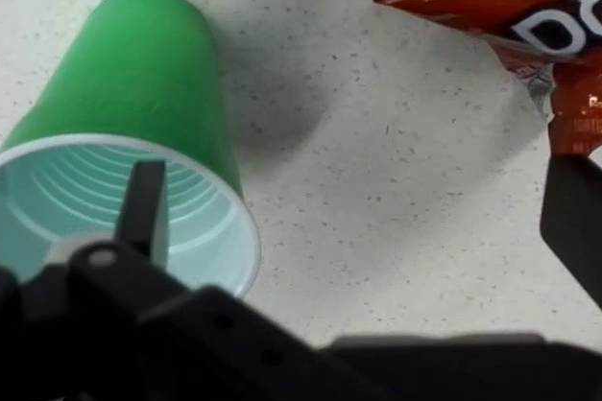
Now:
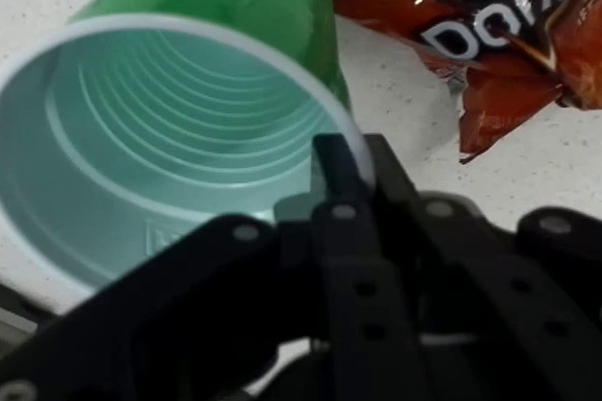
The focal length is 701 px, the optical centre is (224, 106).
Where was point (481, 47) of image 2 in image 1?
[589, 38]
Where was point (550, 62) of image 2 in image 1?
out of view
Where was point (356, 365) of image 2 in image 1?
on the gripper
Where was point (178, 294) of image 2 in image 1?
on the gripper
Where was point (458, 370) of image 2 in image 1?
on the gripper
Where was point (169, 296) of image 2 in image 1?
on the gripper
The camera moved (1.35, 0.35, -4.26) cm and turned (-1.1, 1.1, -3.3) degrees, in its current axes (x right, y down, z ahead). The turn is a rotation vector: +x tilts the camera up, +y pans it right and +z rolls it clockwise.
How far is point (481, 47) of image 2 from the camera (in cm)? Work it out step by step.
Same point in image 1: (589, 38)
Lens distortion: small
With the camera's turn undone = (589, 38) rotated by (1.1, -1.1, 3.3) degrees = (576, 46)
Parallax in x = 576 - 481 = 95 px
Pixels from centre = 576 - 224 = 352 px
Depth = (focal length * move right - pixels from centre * move ahead) / parallax = (701 * 1.35 - 352 * (-4.26)) / 95 = (946.35 - (-1499.52)) / 95 = 2445.87 / 95 = 25.7 cm
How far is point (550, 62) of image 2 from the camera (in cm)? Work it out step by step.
Same point in image 1: out of view, so can't triangulate
Depth by eye ~ 25.5 cm
